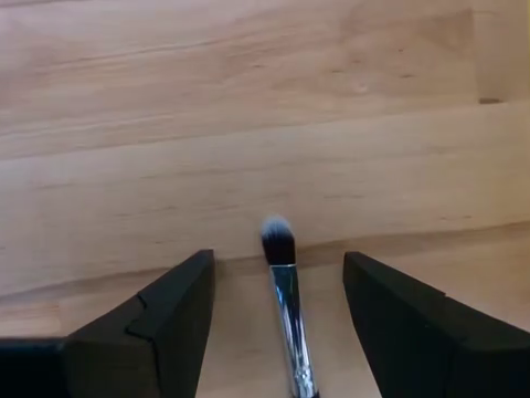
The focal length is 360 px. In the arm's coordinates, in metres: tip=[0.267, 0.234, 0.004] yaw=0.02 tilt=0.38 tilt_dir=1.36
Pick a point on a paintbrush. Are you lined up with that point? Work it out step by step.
Paintbrush: pixel (285, 299)
Going straight down, the gripper lands at: (280, 264)
Error right in the picture ~ 0.001 m
Error up in the picture ~ -0.009 m
Picture right, in the arm's axes = (cos(yaw), sin(yaw)) = (cos(0.02), sin(0.02)) = (1.000, 0.020)
Picture up, in the arm's axes = (-sin(yaw), cos(yaw)) = (-0.020, 1.000)
Move = error right * picture right + error up * picture up = 0.001 * (1.000, 0.020) + (-0.009) * (-0.020, 1.000) = (0.001, -0.009) m
Target = tip + move = (0.267, 0.234) + (0.001, -0.009) = (0.268, 0.225) m
Length of the move = sqrt(0.001**2 + (-0.009)**2) = 0.009 m
Lined up (within 0.02 m)? 0.009 < 0.02, so yes
